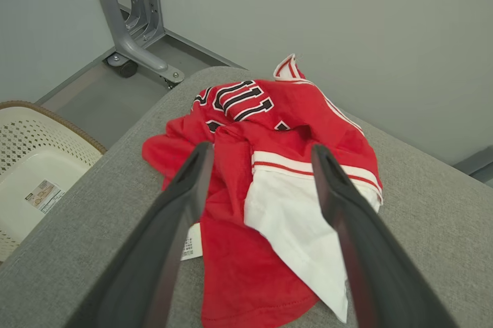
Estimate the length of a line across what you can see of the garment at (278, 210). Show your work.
Physical size ≈ 20.5 cm
Edge pixels: (233, 83), (312, 305)
Size in pixels = √((312 − 233)² + (305 − 83)²) = 236 px
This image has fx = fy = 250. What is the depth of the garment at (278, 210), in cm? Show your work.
Distance = focal length × physical size ÷ size in pixels = 250 × 20.5 ÷ 236 = 21.7 cm
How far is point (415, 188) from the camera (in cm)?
26.0
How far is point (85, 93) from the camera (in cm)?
66.6
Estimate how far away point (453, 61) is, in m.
0.414
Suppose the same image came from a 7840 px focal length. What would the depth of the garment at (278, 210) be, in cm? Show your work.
Distance = focal length × physical size ÷ size in pixels = 7840 × 20.5 ÷ 236 = 681.0 cm
